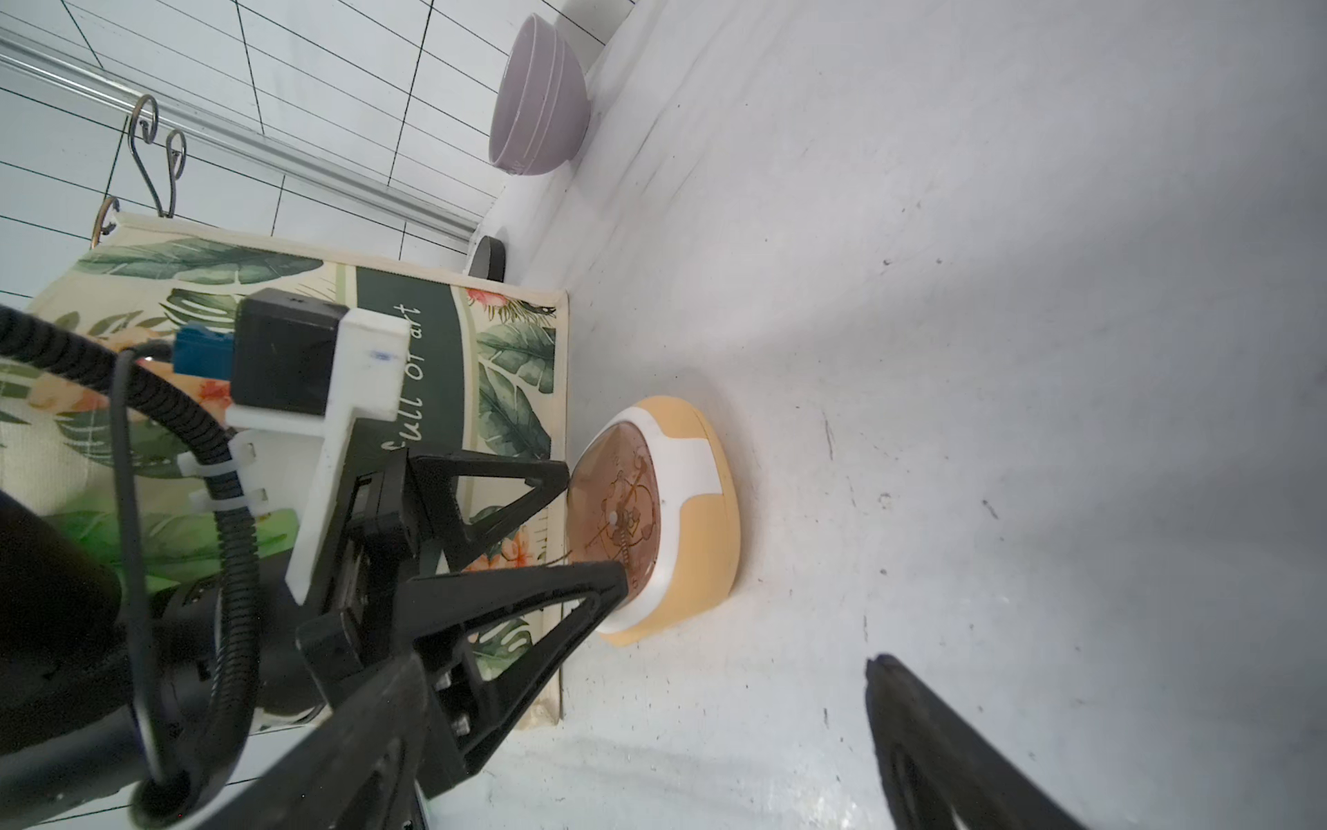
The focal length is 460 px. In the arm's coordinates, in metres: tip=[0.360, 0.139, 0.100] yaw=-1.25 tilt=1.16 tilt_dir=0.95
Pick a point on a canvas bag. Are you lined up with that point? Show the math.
Canvas bag: pixel (517, 346)
Going straight down, the gripper lands at: (875, 657)
Error right in the image ≈ -0.222 m
Error up in the image ≈ 0.184 m
Image right, in the arm's axes = (cos(yaw), sin(yaw)) = (cos(-1.25), sin(-1.25)) = (0.315, -0.949)
Image up, in the arm's axes = (-sin(yaw), cos(yaw)) = (0.949, 0.315)
Move = error right × image right + error up × image up = -0.222 × (0.315, -0.949) + 0.184 × (0.949, 0.315) = (0.105, 0.269) m
Goal = tip + move = (0.360, 0.139) + (0.105, 0.269) = (0.465, 0.408) m
Length of the move = √(0.105² + 0.269²) = 0.289 m
Lined up (within 0.02 m)? 0.289 ≥ 0.02, so no
